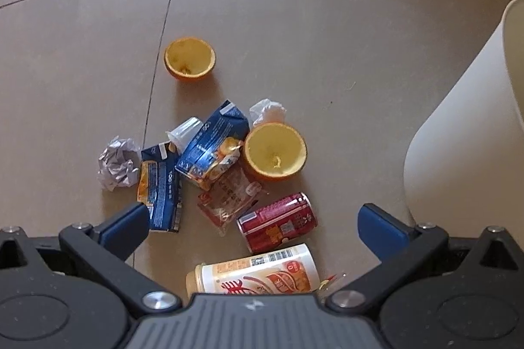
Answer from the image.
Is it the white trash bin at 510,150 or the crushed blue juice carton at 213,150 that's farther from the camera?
That's the crushed blue juice carton.
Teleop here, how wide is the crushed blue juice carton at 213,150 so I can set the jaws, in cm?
About 6.5 cm.
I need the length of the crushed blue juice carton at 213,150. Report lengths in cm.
It comes to about 11.0 cm.
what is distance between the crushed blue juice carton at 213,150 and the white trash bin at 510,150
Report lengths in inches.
Best guess: 13.4 in.
